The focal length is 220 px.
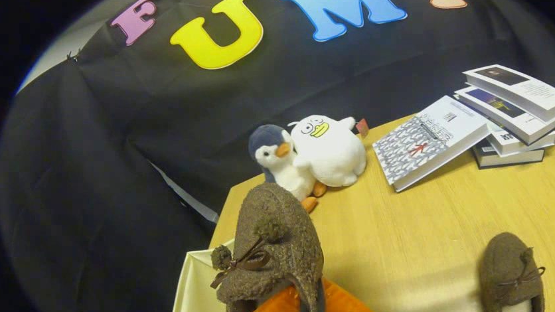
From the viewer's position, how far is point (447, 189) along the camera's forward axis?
314 mm

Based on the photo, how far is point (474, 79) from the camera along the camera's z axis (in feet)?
1.113

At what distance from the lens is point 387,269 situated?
274 millimetres

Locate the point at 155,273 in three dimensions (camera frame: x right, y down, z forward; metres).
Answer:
(-0.557, 0.526, 0.693)

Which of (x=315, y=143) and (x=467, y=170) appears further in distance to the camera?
(x=315, y=143)

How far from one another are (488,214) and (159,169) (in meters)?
1.210

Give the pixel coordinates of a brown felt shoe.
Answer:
[273,248]

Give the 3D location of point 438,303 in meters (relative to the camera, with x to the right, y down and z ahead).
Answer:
(0.222, 0.227, 0.171)

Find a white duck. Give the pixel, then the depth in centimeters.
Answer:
[330,149], 46.4 centimeters

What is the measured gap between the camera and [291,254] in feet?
0.407

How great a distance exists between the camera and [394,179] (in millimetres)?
379

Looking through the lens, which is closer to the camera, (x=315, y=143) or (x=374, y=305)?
(x=374, y=305)

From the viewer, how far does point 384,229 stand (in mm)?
341

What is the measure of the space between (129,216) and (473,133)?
1.146 metres

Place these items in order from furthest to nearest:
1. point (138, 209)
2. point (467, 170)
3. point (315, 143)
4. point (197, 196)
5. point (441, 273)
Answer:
point (197, 196)
point (138, 209)
point (315, 143)
point (467, 170)
point (441, 273)

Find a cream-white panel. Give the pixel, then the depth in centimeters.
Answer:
[192,301], 27.0 centimeters

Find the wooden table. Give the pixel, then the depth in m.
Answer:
(445, 228), 0.261 m

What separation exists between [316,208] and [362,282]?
9.34 inches

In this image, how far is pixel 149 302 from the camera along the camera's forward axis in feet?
1.911

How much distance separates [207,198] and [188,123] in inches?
18.13

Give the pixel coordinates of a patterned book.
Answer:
(429, 141)

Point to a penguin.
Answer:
(280, 164)

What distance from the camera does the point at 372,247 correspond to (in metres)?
0.324
